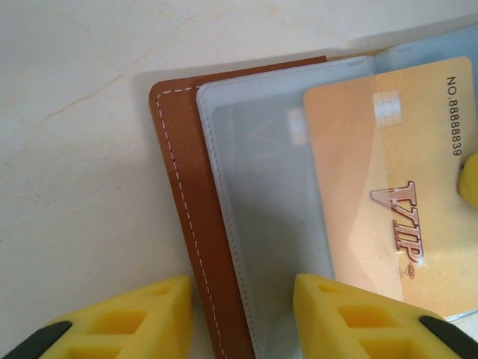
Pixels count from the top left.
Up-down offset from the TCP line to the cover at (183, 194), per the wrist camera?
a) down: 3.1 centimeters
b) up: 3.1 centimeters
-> b
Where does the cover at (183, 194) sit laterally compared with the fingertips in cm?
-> left: 1.8 centimeters
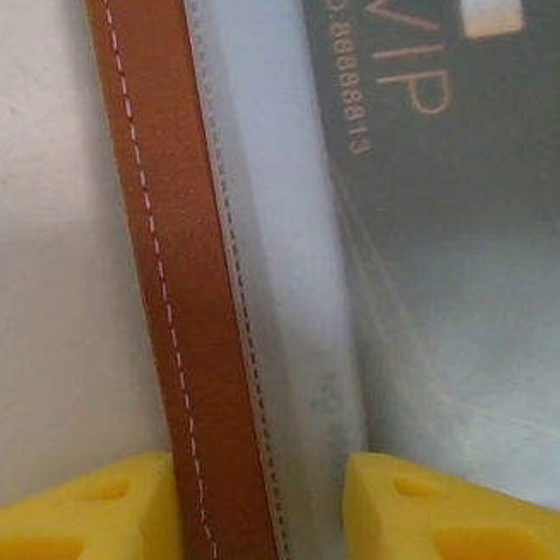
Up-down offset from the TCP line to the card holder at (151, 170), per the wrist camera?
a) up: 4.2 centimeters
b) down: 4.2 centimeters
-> a
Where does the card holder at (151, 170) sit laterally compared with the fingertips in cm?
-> left: 1.4 centimeters
